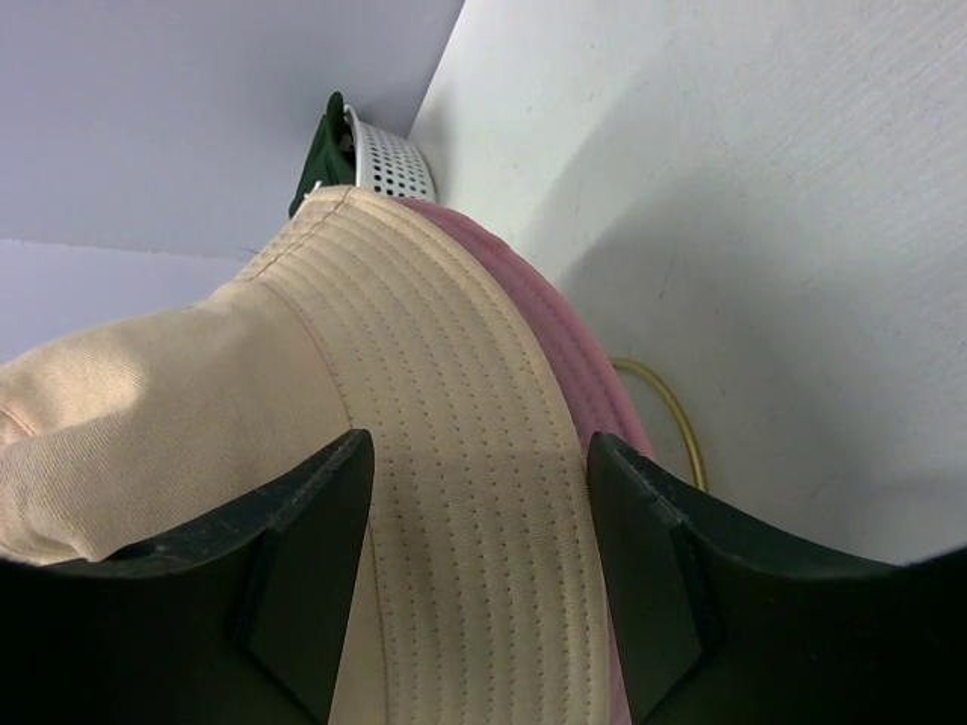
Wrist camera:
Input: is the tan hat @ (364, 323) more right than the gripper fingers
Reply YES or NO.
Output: NO.
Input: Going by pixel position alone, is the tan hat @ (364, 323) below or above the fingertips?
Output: Above.
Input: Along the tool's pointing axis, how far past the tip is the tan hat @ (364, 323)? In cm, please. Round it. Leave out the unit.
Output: 4
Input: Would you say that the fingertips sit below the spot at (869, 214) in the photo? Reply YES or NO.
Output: YES.
